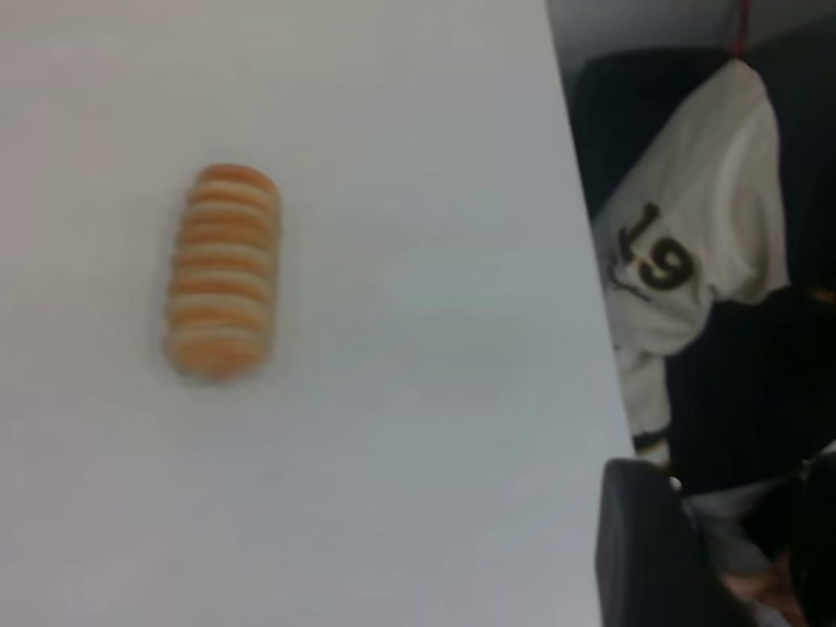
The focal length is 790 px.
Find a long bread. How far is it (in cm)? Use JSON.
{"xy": [224, 271], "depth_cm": 47.0}
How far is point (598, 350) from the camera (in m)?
0.557
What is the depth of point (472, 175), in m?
0.601
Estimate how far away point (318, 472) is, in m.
0.471
